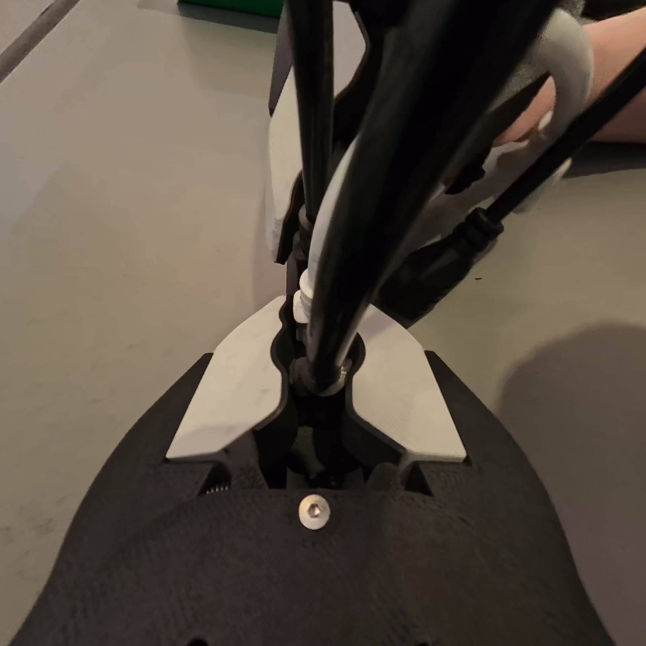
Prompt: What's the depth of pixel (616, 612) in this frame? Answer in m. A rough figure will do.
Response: 0.12

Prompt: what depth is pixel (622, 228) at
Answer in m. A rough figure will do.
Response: 0.19

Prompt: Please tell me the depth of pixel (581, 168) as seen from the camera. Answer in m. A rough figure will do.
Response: 0.21

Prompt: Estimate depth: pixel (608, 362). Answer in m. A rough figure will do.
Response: 0.16

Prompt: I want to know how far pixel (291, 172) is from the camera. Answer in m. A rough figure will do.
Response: 0.10

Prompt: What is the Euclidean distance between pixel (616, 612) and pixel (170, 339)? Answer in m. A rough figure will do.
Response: 0.26

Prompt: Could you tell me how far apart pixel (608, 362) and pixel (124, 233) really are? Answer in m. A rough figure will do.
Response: 0.32

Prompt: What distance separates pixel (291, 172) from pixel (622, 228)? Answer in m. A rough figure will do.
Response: 0.24

